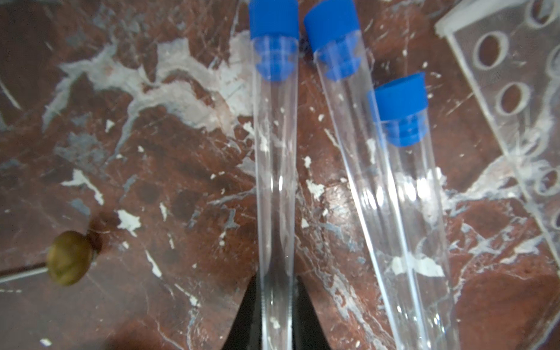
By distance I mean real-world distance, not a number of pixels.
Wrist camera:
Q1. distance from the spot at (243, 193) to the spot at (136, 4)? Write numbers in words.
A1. Three inches

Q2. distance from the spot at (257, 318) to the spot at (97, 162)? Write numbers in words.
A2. Three inches

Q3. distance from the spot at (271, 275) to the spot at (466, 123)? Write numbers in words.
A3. Four inches

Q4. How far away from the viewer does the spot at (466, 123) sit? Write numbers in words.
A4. Three inches

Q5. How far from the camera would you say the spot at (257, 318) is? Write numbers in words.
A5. Three inches

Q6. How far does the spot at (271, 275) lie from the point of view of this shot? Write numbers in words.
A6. Four inches

